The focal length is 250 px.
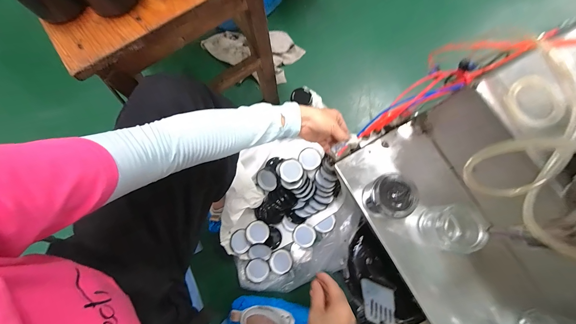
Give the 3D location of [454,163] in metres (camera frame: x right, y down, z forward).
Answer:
(0.281, 0.002, 0.416)

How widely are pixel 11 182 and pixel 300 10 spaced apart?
0.992m

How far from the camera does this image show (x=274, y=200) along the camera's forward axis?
0.681 m

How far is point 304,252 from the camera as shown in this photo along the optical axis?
0.676 metres

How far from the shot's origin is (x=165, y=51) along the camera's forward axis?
0.377 m

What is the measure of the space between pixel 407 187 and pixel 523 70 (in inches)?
7.96

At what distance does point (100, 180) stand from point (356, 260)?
2.049 ft

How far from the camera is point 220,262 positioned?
68.0 centimetres

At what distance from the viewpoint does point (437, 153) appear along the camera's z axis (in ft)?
1.403

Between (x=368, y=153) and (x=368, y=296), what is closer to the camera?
(x=368, y=153)

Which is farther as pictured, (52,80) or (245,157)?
(52,80)

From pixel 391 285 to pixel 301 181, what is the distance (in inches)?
14.18

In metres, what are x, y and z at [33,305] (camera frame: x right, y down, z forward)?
(-0.185, 0.104, 0.179)

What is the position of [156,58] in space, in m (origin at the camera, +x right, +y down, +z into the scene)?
(-0.199, -0.156, 0.372)

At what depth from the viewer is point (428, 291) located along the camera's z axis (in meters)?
0.533

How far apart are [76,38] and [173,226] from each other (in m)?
0.294

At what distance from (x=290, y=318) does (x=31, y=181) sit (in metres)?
0.579

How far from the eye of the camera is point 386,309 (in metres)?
0.601

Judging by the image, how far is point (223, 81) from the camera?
0.533 metres

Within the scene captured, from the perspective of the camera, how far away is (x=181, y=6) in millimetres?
322

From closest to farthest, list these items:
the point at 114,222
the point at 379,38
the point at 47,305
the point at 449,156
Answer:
the point at 47,305
the point at 114,222
the point at 449,156
the point at 379,38

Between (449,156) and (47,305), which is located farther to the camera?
(449,156)

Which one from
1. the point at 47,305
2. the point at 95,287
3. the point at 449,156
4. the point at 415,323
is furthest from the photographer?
the point at 415,323
